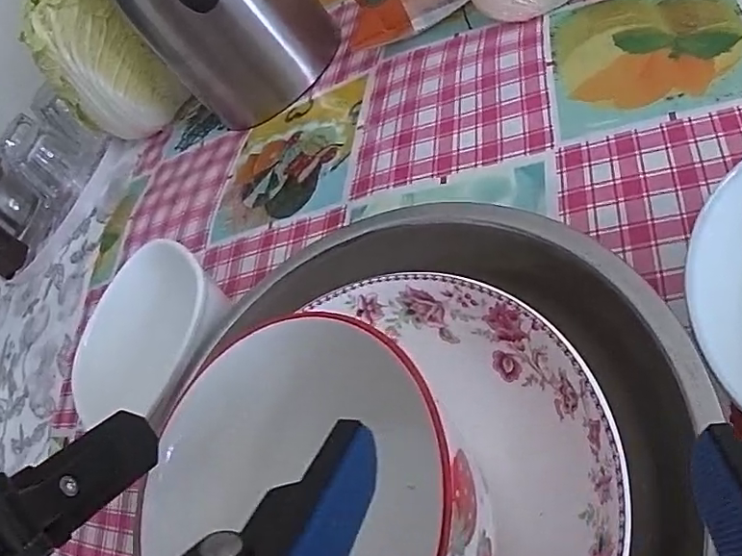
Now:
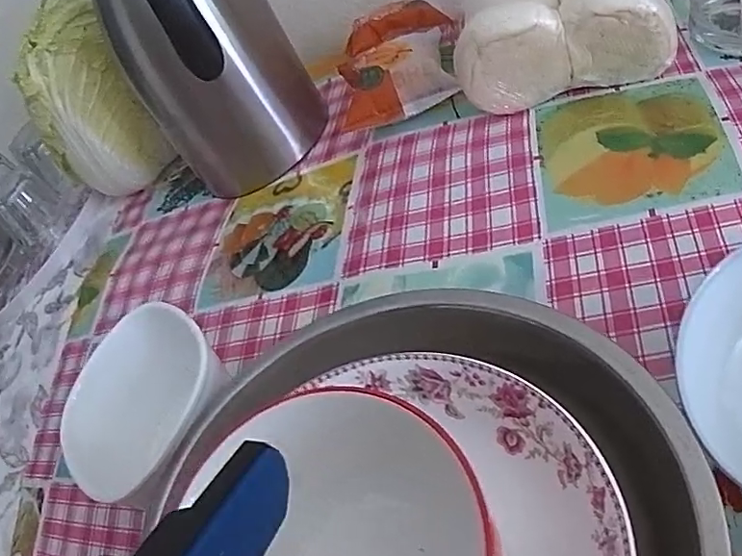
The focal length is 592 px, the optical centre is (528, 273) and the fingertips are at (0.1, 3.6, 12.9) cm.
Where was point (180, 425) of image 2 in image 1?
[177, 363]
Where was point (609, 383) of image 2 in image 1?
[613, 302]
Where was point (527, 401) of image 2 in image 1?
[521, 323]
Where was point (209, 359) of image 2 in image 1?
[208, 294]
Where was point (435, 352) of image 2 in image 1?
[431, 271]
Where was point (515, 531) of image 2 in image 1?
[510, 467]
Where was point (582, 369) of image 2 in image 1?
[586, 287]
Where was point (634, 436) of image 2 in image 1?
[641, 361]
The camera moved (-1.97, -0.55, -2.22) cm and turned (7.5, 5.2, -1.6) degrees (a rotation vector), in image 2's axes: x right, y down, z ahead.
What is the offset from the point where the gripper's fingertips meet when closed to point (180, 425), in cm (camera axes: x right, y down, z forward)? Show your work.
Match in image 1: (177, 363)
Lens distortion: large, but it has little effect on this depth
Without the rotation = (177, 363) rotated by (-7.5, -5.2, 1.6) degrees = (84, 441)
Disparity in x = 84 - 180 = -96 px
Pixels from centre = 84 - 528 = -444 px
Depth = (focal length * move right - pixels from centre * move ahead) / disparity = (592 * (-1.97) - (-444) * (-2.22)) / (-96) = (-1166.24 - 985.68) / (-96) = -2151.92 / (-96) = 22.4 cm
Right of the camera: about -15.4 cm
Down from the camera: about 6.8 cm
Offset = (right, down, depth) - fingertips = (-15.4, 6.8, 22.4) - (0.1, 3.6, 12.9) = (-15.5, 3.2, 9.5) cm
Between the fingers? no
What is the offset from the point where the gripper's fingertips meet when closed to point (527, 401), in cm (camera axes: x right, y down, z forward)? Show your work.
Match in image 1: (521, 323)
Lens distortion: small
Without the rotation = (521, 323) rotated by (-7.5, -5.2, 1.6) degrees = (464, 402)
Disparity in x = 464 - 527 = -63 px
Pixels from centre = 464 - 528 = -64 px
Depth = (focal length * move right - pixels from centre * move ahead) / disparity = (592 * (-1.97) - (-64) * (-2.22)) / (-63) = (-1166.24 - 142.08) / (-63) = -1308.32 / (-63) = 20.8 cm
Right of the camera = (x - centre x) * depth / focal length = (527 - 528) * 20.8 / 592 = 0.0 cm
Down from the camera = (y - centre y) * depth / focal length = (401 - 273) * 20.8 / 592 = 4.5 cm
Offset = (right, down, depth) - fingertips = (0.0, 4.5, 20.8) - (0.1, 3.6, 12.9) = (-0.1, 0.9, 7.9) cm
Between the fingers? no
